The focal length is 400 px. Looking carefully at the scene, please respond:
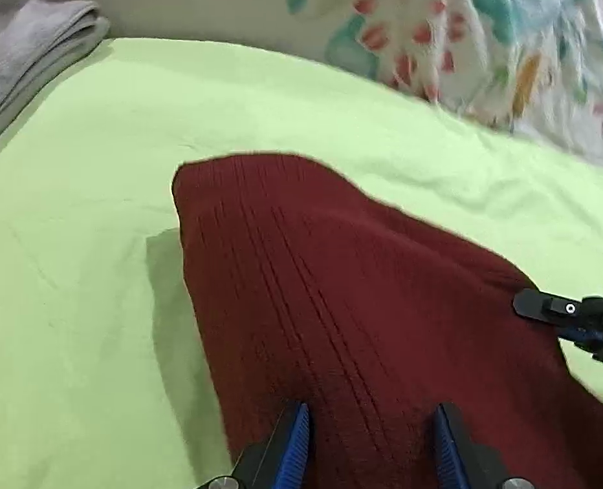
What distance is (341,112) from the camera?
0.448m

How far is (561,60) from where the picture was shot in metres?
0.524

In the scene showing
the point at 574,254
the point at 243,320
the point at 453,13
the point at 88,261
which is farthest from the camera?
the point at 453,13

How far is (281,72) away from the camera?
469 millimetres

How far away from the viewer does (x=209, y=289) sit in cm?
16.7

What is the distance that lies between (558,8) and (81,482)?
31.46 inches

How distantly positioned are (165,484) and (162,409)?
0.038 meters

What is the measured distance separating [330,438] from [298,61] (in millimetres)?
494

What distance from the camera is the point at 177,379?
19.0 cm

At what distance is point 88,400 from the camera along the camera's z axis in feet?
0.546

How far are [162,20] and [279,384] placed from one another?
1.719ft

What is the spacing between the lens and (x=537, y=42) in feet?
1.655

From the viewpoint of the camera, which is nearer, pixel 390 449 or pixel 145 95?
pixel 390 449

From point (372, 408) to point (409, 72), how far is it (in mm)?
532

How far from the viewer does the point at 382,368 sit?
0.399ft

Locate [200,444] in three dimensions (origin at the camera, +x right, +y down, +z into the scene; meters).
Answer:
(-0.051, 0.091, 0.167)

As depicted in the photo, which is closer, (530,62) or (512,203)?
(512,203)

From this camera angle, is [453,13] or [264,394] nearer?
[264,394]

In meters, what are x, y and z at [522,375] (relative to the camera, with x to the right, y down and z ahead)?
(0.108, 0.063, 0.167)

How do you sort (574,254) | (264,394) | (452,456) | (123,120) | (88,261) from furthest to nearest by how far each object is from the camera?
(574,254) > (123,120) > (88,261) > (264,394) > (452,456)

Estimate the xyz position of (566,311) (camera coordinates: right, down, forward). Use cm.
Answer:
(14.0, 3.2, 17.6)

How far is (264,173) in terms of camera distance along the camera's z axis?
0.217m

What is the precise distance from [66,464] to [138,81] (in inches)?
14.88
